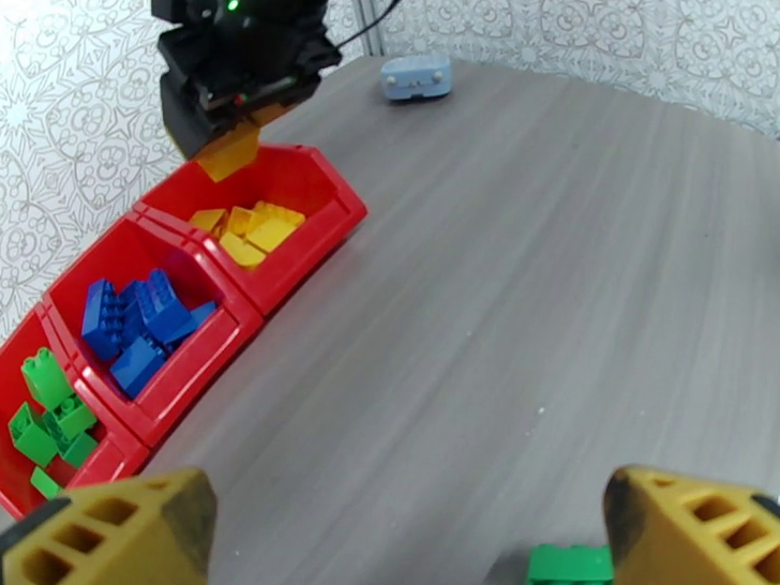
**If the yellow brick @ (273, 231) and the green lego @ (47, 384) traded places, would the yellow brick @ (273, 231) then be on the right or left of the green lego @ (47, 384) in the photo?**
left

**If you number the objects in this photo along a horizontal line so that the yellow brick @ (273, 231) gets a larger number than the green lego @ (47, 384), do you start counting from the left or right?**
left

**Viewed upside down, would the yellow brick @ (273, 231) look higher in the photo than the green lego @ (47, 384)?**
no

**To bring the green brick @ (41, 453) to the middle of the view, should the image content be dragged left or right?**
right

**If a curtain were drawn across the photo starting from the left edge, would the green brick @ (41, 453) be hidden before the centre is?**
yes

